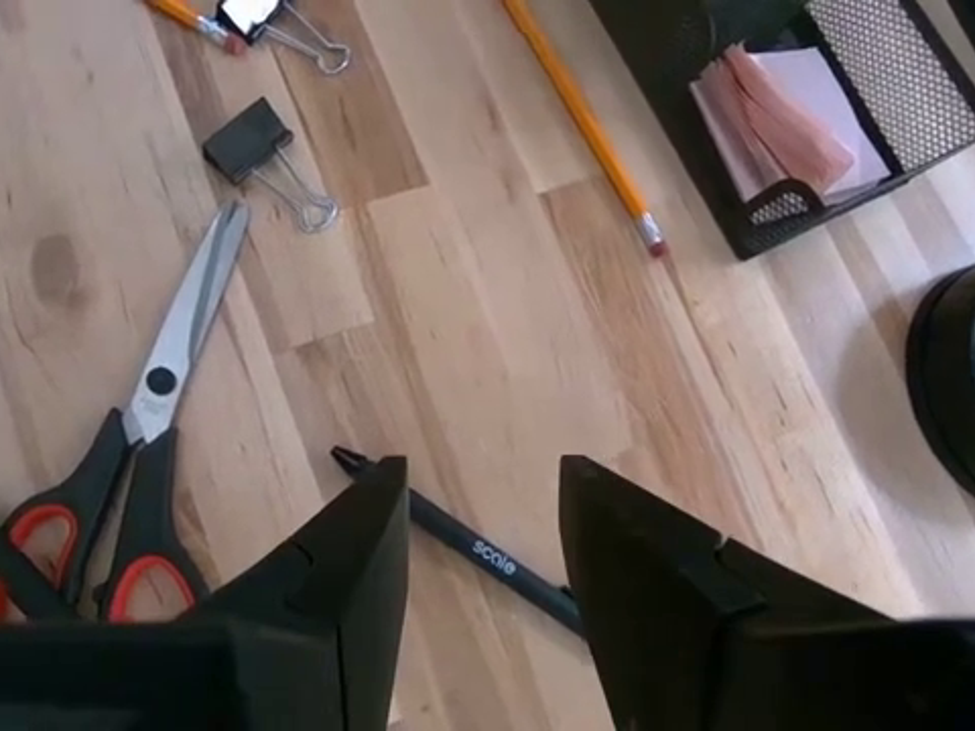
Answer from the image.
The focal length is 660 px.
In the camera image, which side of the orange pencil located at (x=573, y=100) is the gripper on: left or right?
left

what's the camera-frame offset from the scissors located at (x=137, y=437) to the black pen located at (x=551, y=597) (left/right, up/down, forward/back)? Report lengths in millimeters. Count right and down and forward as positive.
[153, 62, 11]

Tell me whether the orange pencil located at (x=573, y=100) needs to go down or up in the image to reach the scissors located at (x=137, y=437).
down

